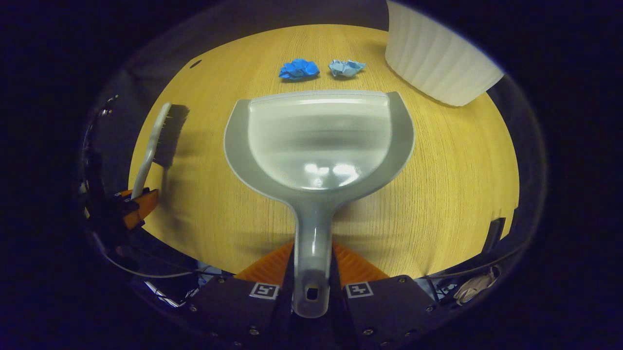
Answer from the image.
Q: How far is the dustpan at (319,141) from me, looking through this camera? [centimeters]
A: Estimated at 15.8 centimeters.
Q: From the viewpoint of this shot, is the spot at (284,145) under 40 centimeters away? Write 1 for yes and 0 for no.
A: 1
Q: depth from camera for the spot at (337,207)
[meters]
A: Estimated at 0.119 meters.
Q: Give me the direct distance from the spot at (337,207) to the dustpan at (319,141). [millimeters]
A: Close to 81 millimeters.
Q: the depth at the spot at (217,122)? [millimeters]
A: 195 millimeters, roughly.
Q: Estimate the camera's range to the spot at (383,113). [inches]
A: I'd say 6.0 inches.
